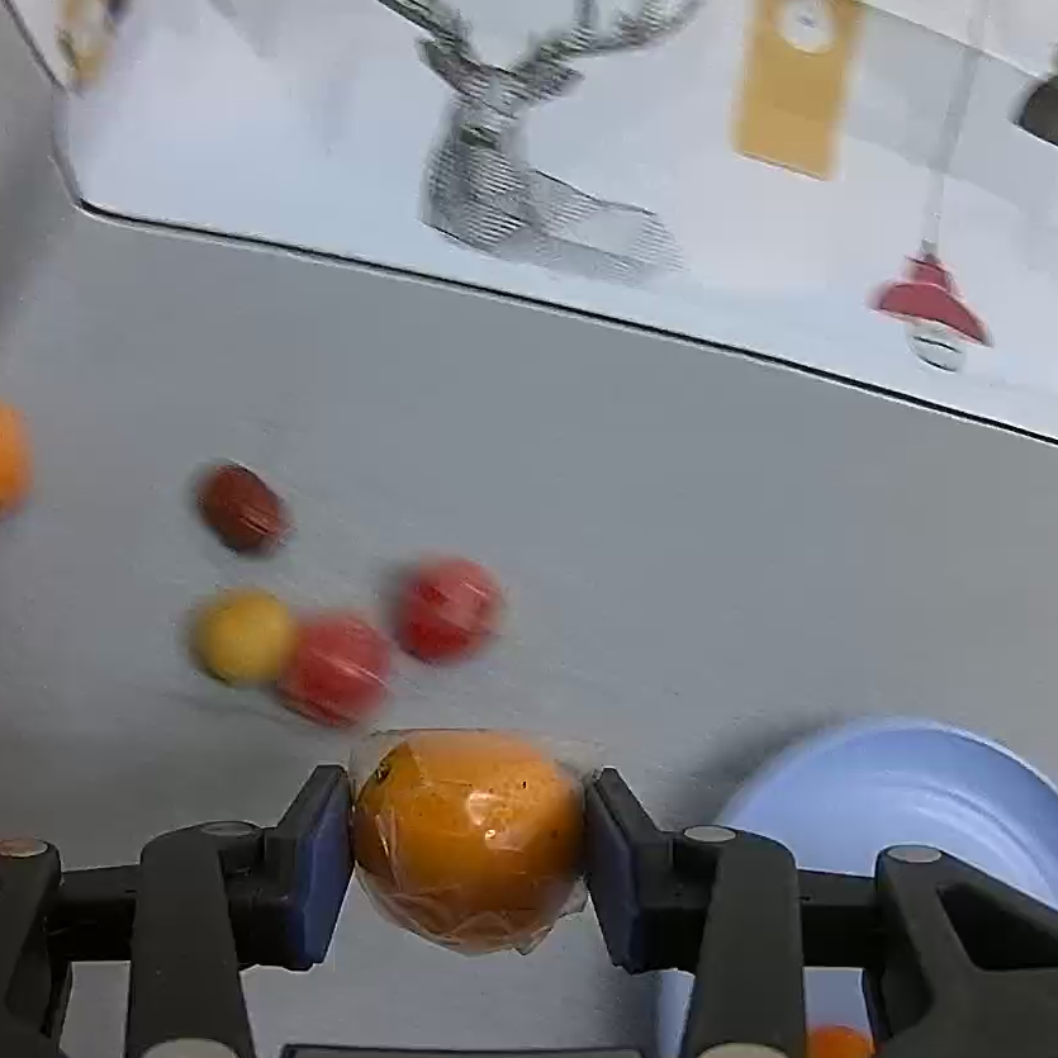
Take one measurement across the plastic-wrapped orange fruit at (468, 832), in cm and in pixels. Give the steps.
Real size ≈ 3.4 cm
Endpoints: (468, 731), (468, 952)
Apparent size = 952 − 731 = 221 px
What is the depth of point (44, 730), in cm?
25.3
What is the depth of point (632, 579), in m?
0.332
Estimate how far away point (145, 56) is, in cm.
38.5
